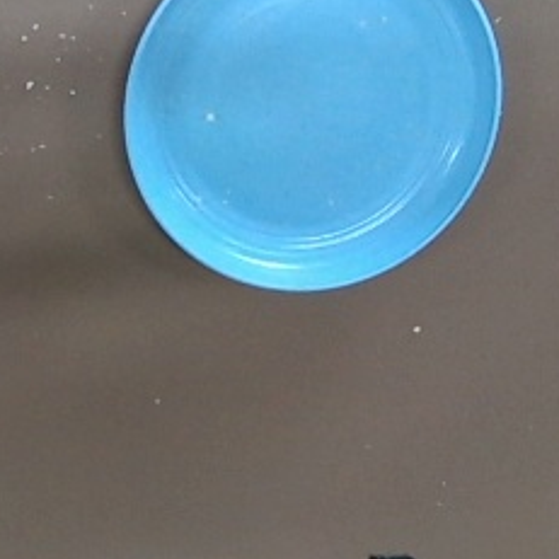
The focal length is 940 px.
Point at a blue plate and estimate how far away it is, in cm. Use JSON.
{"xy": [315, 76], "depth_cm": 49.7}
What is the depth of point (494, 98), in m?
0.49
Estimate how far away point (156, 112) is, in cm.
49.1
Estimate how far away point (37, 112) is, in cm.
49.5
